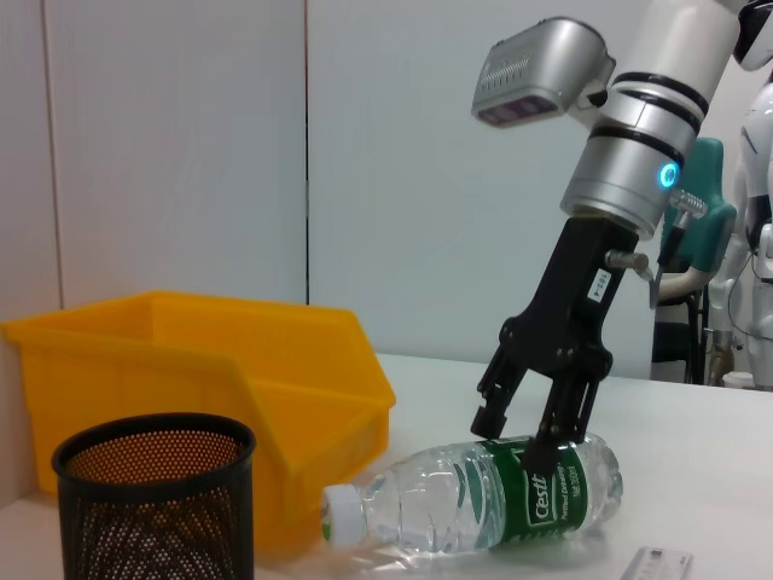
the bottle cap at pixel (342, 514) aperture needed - 0.9 in.
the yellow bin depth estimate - 20.8 in.
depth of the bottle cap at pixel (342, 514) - 15.2 in.
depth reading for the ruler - 16.5 in.
